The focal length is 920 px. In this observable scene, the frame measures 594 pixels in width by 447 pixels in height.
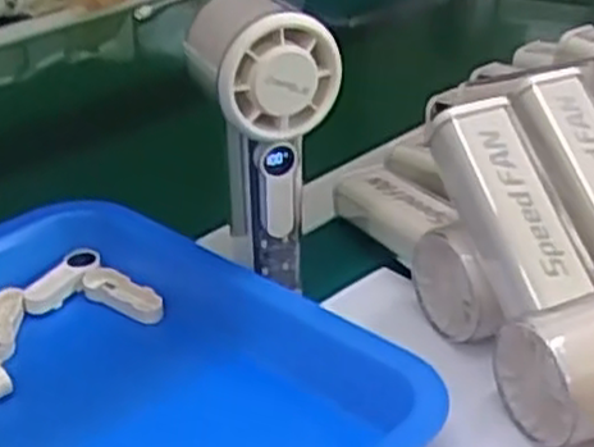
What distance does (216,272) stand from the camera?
453 millimetres

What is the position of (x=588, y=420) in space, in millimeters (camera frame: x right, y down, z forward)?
(114, 77, 359)

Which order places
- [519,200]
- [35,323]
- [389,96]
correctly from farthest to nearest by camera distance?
[389,96]
[35,323]
[519,200]

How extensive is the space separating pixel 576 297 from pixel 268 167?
152 millimetres

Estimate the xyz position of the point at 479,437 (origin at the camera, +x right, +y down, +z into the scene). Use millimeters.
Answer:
(77, 90, 385)

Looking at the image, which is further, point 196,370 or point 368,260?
point 368,260

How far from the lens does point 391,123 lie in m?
1.390

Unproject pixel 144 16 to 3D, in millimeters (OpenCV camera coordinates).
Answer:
(-157, -213, 956)

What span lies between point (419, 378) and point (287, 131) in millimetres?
124

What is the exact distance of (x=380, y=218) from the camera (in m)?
0.503

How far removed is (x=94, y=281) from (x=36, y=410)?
0.286 ft

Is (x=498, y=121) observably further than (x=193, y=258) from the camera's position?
No

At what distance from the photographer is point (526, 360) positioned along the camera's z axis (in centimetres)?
38.0

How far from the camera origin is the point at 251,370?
0.421 meters

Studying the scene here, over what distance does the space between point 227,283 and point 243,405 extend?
0.197ft

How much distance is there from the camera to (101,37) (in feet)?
3.201

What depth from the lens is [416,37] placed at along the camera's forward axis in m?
1.250

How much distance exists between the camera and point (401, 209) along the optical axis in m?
0.494

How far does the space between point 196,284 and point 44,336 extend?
0.263 feet

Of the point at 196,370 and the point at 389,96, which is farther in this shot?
the point at 389,96

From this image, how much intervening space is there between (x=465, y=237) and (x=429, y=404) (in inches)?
3.72

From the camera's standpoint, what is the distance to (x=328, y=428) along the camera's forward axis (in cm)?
39.0

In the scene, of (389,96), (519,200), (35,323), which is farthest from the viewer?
(389,96)
